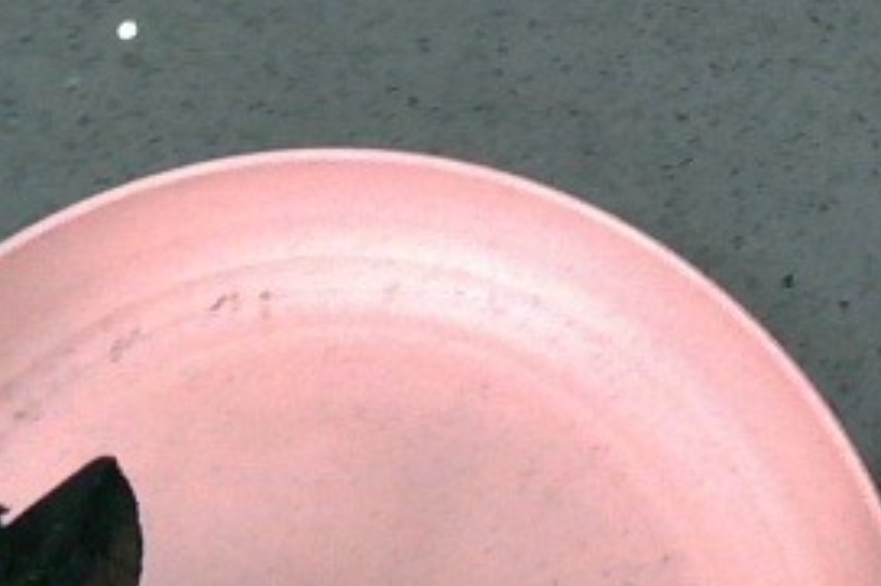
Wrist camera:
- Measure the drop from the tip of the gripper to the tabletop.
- about 172 mm
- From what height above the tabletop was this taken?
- about 269 mm
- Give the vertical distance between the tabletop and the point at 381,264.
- about 18 mm
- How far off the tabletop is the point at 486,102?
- about 0 mm
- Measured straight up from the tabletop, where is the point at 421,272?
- about 17 mm
